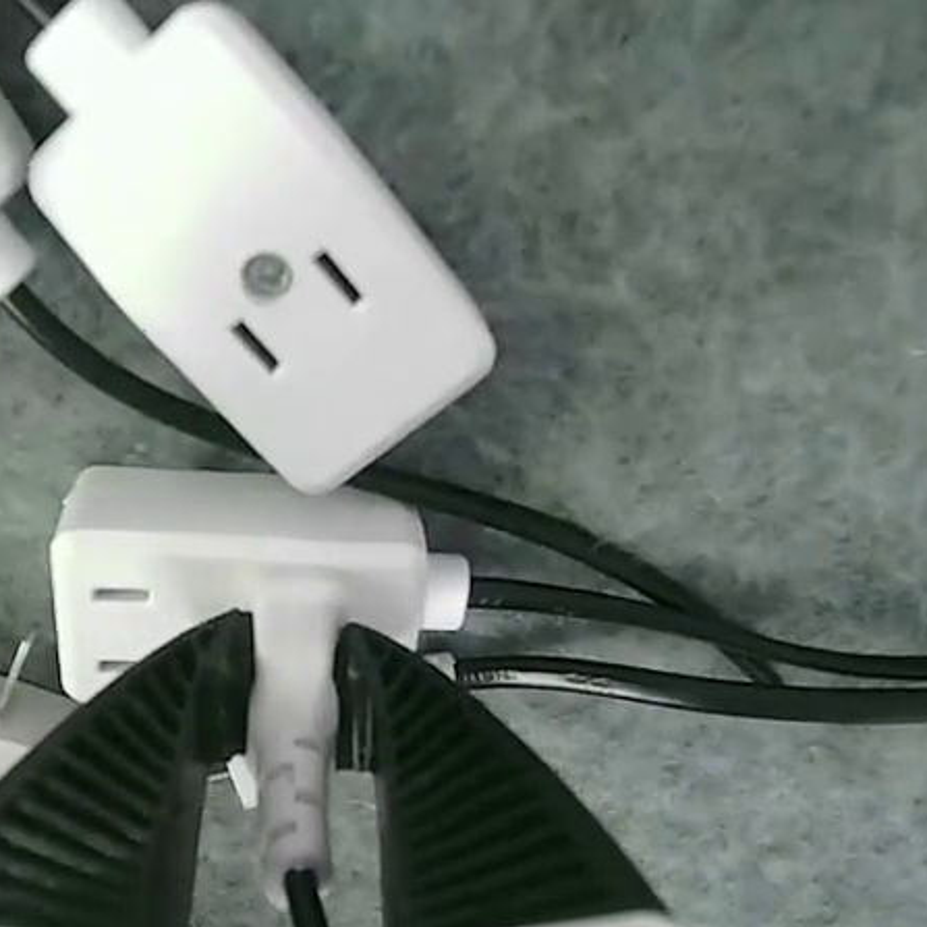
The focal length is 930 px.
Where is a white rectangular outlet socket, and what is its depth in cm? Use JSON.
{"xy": [200, 208], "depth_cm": 11.2}
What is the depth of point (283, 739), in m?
0.123
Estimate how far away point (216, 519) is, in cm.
14.4
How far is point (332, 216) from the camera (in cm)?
11.2
